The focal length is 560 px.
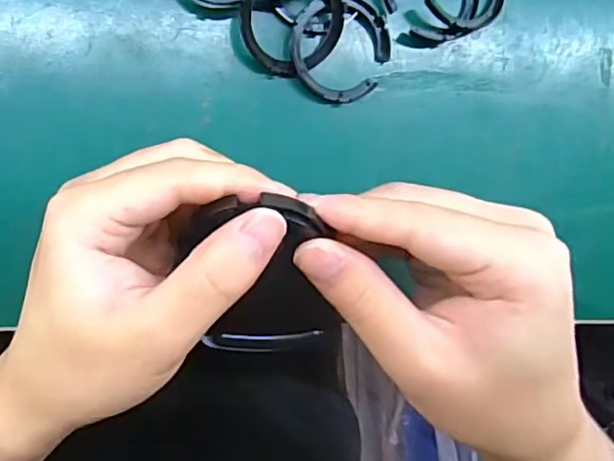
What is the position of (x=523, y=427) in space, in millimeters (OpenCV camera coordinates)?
(69, 63, 208)

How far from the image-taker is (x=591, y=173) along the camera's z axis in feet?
1.034

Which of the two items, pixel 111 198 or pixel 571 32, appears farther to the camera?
pixel 571 32

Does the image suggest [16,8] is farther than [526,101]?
No

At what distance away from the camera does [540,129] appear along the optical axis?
305 mm

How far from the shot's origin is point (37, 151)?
0.235 meters

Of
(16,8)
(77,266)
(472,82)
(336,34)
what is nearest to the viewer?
(77,266)

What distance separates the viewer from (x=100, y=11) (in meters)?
0.237

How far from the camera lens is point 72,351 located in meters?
0.177

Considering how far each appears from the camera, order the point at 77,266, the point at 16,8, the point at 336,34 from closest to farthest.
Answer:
the point at 77,266 < the point at 16,8 < the point at 336,34

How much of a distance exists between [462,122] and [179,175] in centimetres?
16.8

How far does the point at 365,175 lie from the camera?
28.0cm

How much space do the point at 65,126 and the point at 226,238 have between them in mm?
113

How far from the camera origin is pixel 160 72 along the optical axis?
0.812 feet

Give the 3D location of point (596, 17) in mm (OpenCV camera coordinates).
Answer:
(148, -112, 308)

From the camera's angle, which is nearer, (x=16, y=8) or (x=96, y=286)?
(x=96, y=286)

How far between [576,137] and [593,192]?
0.030 meters

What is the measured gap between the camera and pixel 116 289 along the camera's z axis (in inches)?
7.13

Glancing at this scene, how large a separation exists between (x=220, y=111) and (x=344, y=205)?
9.4cm

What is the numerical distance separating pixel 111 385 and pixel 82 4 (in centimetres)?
16.8

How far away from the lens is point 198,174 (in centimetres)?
18.1

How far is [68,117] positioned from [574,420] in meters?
0.229

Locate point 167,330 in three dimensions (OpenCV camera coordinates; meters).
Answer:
(-0.045, 0.032, 0.178)
